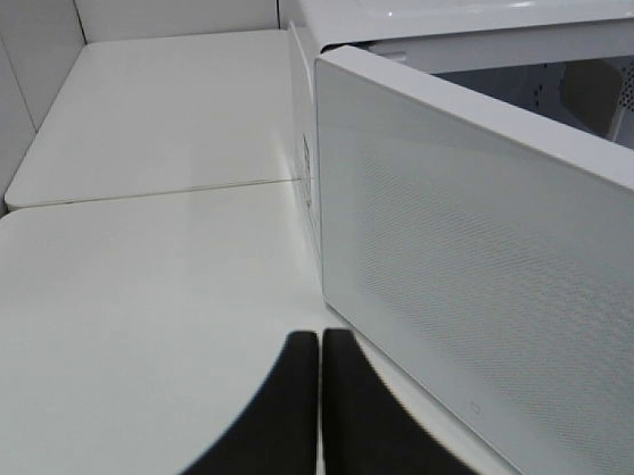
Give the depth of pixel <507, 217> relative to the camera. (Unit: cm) approximately 31.4 cm
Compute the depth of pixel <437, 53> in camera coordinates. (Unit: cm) approximately 42.6 cm
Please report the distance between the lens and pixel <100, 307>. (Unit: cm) approximately 55.9 cm
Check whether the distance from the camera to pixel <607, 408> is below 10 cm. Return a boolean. false
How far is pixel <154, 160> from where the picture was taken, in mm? approximately 781 mm
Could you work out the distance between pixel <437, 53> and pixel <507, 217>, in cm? approximately 17.1 cm
